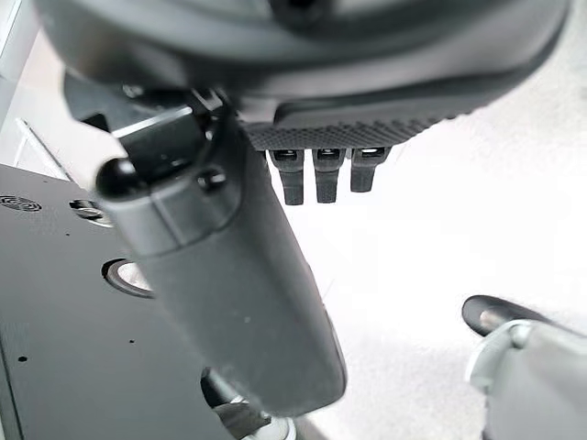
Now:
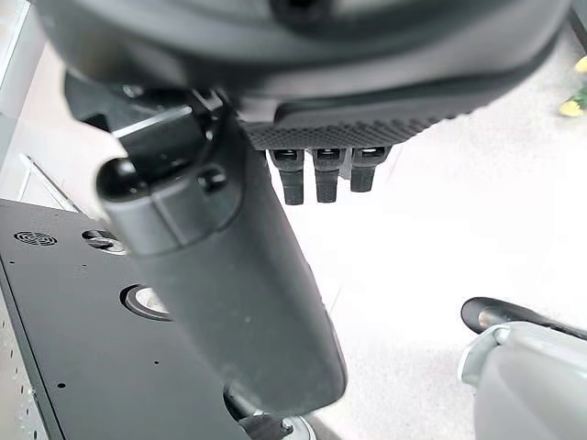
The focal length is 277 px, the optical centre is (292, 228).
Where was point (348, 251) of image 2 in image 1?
[345, 238]
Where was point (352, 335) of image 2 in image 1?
[342, 326]
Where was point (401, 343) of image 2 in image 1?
[393, 338]
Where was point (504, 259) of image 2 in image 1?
[514, 257]
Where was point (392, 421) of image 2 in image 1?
[376, 419]
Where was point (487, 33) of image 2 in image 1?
on the gripper
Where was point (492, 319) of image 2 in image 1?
[495, 319]
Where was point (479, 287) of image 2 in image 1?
[483, 285]
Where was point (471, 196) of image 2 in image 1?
[484, 186]
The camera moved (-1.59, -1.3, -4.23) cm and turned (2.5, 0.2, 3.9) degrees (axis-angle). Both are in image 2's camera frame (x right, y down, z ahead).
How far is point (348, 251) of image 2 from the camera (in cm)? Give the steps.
Same point in image 1: (345, 238)
Lens distortion: small
With the camera's turn undone = (345, 238) rotated by (-2.5, -0.2, -3.9) degrees = (345, 247)
Parallax in y = 247 − 251 = -4 px, too small to triangulate
Depth by eye ≈ 60.5 cm
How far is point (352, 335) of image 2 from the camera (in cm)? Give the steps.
Same point in image 1: (342, 326)
Lens distortion: small
With the camera's turn undone = (342, 326) rotated by (-2.5, -0.2, -3.9) degrees = (349, 336)
Parallax in x = 349 − 352 = -3 px, too small to triangulate
Depth by eye ≈ 57.7 cm
